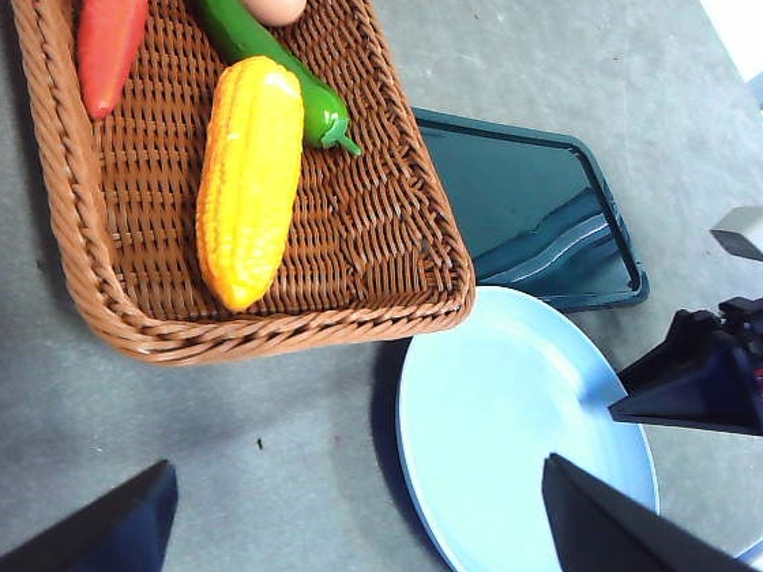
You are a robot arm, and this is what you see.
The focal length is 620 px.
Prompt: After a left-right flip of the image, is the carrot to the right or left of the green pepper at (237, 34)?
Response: right

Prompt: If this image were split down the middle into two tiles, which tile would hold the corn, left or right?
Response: left

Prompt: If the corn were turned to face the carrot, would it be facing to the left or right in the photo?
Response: left

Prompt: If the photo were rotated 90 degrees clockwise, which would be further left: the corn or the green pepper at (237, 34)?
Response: the corn

